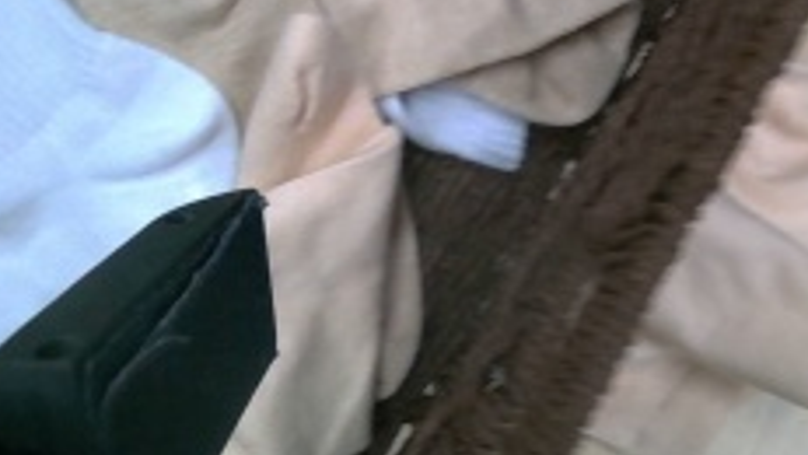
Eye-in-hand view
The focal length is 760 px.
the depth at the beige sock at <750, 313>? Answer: 22.9 cm
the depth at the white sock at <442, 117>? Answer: 23.5 cm
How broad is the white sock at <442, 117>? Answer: 1.9 cm
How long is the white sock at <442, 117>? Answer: 4.6 cm
